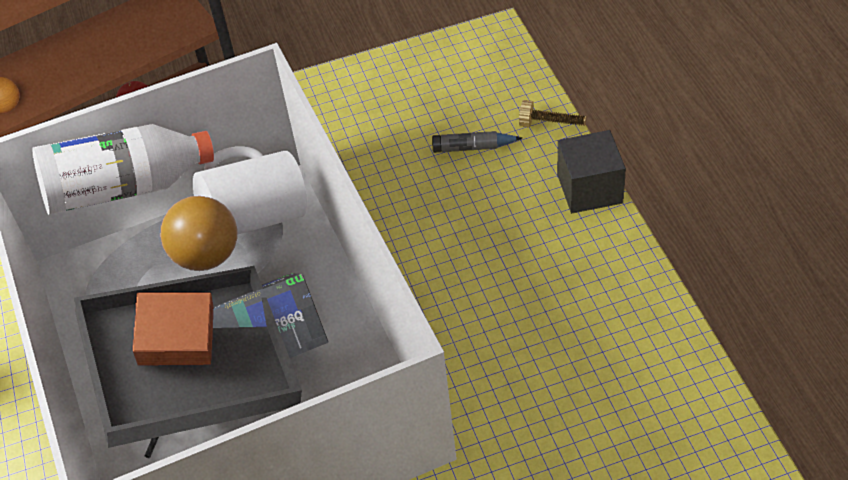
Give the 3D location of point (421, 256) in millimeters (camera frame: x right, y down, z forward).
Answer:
(-2, 16, 1224)

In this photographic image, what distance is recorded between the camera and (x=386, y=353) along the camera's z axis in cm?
115.0

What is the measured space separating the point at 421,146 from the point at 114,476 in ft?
1.552

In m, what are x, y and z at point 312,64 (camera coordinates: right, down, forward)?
(-0.240, -0.377, 2.630)

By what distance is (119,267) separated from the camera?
120.5 cm

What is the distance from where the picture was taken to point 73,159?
43.13 inches

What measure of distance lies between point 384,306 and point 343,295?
9.5 cm

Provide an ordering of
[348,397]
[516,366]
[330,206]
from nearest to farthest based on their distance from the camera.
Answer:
[348,397]
[516,366]
[330,206]

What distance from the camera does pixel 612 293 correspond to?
1176 mm

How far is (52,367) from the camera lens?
105.9 centimetres

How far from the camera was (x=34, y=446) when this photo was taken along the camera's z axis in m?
1.120

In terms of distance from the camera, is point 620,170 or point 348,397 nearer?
point 348,397

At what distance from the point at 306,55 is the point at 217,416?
1758 millimetres

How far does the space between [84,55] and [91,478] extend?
120.5 centimetres

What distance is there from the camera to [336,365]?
3.759ft

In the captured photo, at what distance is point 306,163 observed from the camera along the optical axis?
1261 mm

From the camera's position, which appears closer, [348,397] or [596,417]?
[348,397]

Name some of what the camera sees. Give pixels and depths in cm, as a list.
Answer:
- ball [199, 233]: 104.7 cm
- bolt [547, 116]: 130.8 cm
